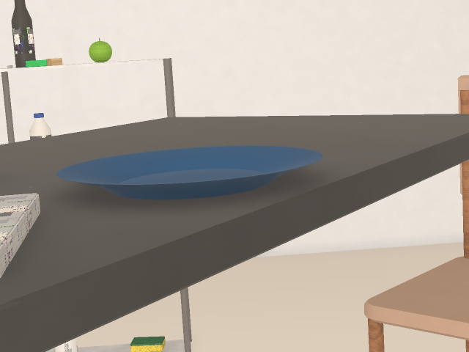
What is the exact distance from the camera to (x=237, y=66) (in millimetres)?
3674

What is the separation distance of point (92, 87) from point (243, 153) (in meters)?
2.997

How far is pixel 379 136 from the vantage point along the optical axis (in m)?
0.932

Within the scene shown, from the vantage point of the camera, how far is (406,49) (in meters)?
3.704

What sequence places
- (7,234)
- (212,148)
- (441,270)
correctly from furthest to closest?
(441,270) → (212,148) → (7,234)

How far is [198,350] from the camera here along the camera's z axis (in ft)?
8.737

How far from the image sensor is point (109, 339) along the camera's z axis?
2.820 m

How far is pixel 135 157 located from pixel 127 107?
2964 mm

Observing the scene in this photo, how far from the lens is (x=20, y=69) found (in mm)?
2386

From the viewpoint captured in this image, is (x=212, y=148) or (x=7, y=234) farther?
(x=212, y=148)

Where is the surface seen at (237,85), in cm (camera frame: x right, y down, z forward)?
(1.1, -39.8, 368.6)

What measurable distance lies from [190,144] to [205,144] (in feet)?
0.068

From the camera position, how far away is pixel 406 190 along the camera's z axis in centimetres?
379.6

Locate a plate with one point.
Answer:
(190,171)

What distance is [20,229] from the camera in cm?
49.3

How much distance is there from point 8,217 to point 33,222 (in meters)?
0.049

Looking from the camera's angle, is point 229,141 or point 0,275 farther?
point 229,141

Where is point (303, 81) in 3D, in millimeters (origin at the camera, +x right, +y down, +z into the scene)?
(302, -419, 3699)
